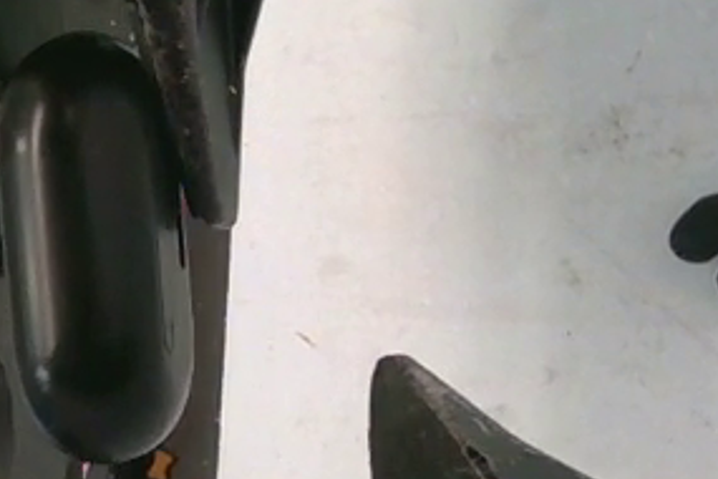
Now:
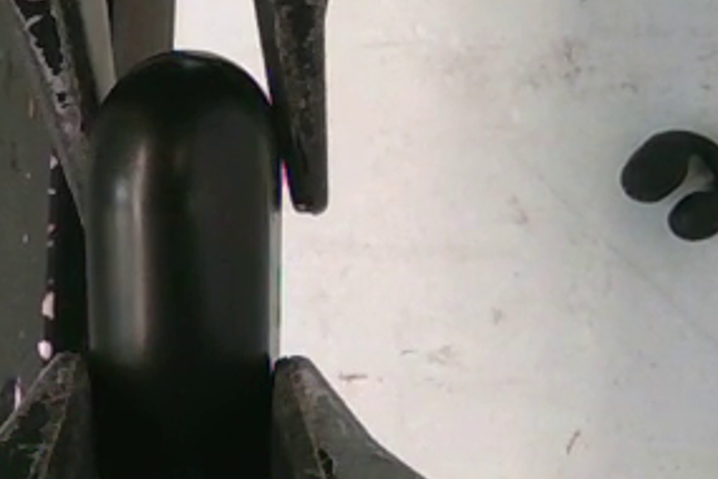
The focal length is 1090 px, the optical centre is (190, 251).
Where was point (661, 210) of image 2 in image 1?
[710, 270]
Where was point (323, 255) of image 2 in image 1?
[380, 315]
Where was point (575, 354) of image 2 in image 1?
[629, 412]
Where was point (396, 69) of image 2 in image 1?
[450, 137]
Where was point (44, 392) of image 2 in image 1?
on the gripper
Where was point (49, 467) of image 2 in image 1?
on the gripper
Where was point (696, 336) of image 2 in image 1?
out of view
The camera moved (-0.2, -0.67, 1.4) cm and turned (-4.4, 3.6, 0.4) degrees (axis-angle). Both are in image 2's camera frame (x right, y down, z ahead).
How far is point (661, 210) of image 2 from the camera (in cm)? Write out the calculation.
In image 1: (710, 270)
Lens distortion: small
Without the rotation = (710, 270) rotated by (4.4, -3.6, -0.4) degrees = (629, 184)
Shift in x = 629 - 661 = -32 px
Pixels from centre = 629 - 190 = 439 px
Depth = (focal length · move right - pixels from centre · move ahead) / shift = (1090 · (-0.2) - 439 · 1.4) / (-32) = (-218 - 614.6) / (-32) = -832.6 / (-32) = 26.0 cm
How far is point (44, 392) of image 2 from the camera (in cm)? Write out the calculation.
In image 1: it moves with the camera, so can't triangulate
Depth ≈ 12.8 cm
